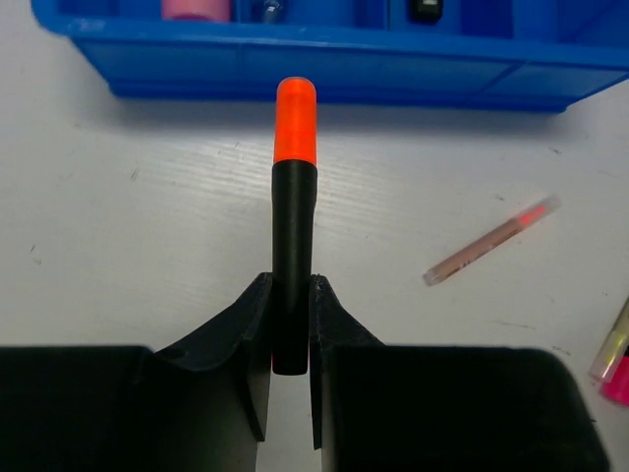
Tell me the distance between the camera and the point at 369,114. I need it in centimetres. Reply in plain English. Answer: It's 27.8 centimetres away.
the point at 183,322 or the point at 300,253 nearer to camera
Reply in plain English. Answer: The point at 300,253 is in front.
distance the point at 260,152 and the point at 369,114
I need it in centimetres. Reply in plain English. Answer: I'd say 8.3 centimetres.
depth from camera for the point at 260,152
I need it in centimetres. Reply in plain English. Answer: Somewhere near 26.6 centimetres.
